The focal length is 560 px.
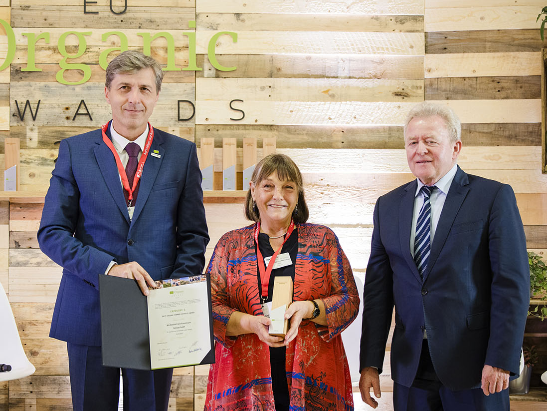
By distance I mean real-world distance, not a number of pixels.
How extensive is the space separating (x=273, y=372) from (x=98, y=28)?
2.50 meters

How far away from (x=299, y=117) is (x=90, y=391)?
7.12 ft

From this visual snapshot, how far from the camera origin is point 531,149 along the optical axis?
11.7 ft

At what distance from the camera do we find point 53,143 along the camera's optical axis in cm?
338

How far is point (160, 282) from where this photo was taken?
5.83 ft

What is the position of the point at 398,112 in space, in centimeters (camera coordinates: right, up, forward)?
(78, 58, 354)

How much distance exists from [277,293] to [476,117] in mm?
2318

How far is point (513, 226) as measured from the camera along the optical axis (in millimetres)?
1834

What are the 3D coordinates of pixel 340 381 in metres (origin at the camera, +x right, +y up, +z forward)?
(0.24, -0.62, 1.98)

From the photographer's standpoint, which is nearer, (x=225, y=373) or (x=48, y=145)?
(x=225, y=373)

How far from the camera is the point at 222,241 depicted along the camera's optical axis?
6.88 ft

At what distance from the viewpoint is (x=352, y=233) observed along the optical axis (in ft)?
11.5

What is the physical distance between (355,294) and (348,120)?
5.66 feet

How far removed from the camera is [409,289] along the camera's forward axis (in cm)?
193

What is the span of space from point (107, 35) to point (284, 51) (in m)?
1.10

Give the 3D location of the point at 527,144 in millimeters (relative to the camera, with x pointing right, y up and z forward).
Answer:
(1570, 377, 3561)

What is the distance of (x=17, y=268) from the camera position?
3346 millimetres

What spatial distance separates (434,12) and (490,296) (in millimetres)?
2283

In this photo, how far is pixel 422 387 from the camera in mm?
1893

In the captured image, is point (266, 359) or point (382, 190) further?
point (382, 190)

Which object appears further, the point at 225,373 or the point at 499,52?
the point at 499,52
